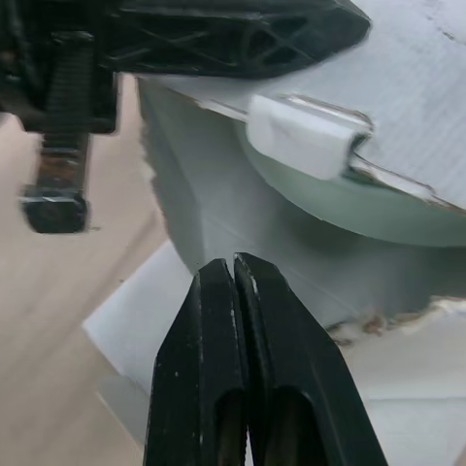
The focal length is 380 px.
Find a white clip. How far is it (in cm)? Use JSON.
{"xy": [306, 137], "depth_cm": 9.8}
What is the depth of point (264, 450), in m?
0.062
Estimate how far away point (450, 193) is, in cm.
8.3
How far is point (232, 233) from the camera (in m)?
0.194
